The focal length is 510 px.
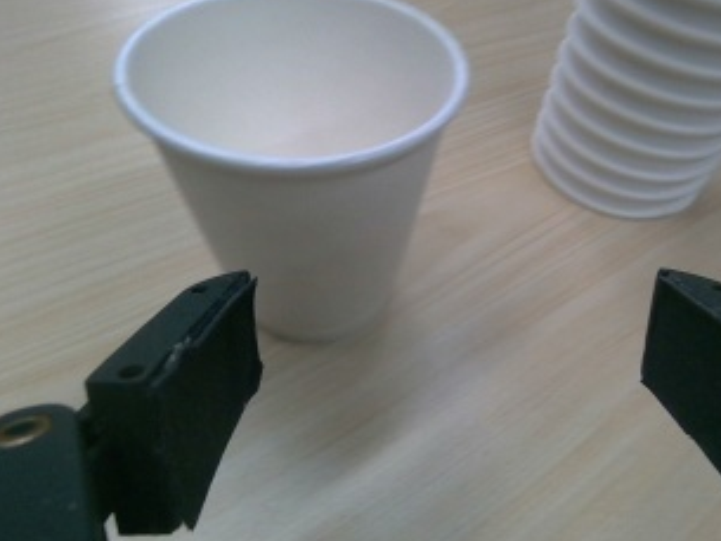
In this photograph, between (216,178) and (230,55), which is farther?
(230,55)

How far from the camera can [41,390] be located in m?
0.177

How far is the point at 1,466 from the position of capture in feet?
0.195

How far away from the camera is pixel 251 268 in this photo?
154 millimetres

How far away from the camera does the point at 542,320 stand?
7.75 inches

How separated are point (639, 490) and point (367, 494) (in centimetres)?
8.7

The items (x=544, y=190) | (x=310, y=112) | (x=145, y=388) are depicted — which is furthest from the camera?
(x=544, y=190)

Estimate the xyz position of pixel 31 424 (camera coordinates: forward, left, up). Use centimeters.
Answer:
(6.6, 4.0, -1.9)

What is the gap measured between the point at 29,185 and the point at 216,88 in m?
0.123

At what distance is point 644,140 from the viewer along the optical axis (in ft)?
0.665

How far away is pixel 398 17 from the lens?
6.19 inches

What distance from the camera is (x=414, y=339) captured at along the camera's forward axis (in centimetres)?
19.1

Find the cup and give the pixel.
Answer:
[291,161]

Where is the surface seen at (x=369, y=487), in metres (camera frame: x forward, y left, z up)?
(0.158, -0.003, -0.067)

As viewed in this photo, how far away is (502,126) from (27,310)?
0.234m

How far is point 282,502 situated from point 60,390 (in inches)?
3.30

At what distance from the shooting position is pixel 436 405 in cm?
17.5

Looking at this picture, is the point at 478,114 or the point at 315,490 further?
the point at 478,114
